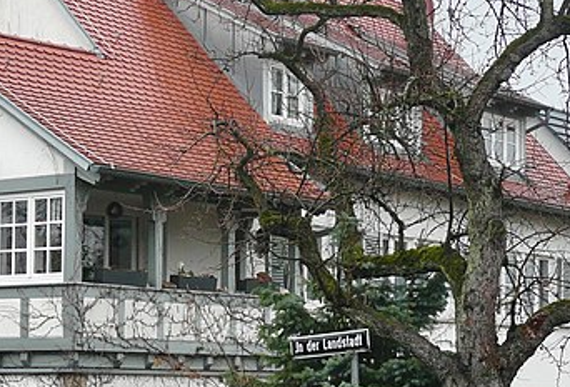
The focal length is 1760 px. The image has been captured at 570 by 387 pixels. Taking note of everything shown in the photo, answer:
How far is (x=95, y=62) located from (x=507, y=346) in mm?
12924

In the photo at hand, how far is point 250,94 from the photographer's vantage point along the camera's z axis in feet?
105

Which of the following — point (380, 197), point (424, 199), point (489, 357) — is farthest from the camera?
point (424, 199)

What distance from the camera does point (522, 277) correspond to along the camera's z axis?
768 inches

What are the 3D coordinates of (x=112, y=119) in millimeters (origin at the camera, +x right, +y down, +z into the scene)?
(-2711, -1165, 27561)

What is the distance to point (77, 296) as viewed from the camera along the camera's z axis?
25.2 m

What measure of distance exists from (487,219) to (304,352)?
2.44m

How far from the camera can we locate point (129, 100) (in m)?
28.7

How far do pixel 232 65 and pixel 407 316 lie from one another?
12.6 metres

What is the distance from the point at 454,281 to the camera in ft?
62.1

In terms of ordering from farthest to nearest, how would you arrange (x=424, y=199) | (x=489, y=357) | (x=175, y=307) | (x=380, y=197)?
(x=424, y=199), (x=175, y=307), (x=380, y=197), (x=489, y=357)

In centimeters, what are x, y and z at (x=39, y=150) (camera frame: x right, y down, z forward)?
(-365, -63, 2601)

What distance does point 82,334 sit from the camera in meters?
25.2

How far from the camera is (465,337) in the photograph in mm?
18275

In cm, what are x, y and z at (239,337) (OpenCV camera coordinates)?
(-73, 228, 2778)

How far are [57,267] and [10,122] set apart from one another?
7.90 feet

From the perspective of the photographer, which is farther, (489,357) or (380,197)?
(380,197)

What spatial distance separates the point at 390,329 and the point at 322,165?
7.85 feet

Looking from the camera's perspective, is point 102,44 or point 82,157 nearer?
point 82,157

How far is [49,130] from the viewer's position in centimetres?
2544

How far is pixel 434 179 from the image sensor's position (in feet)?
107

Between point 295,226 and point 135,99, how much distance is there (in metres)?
10.2
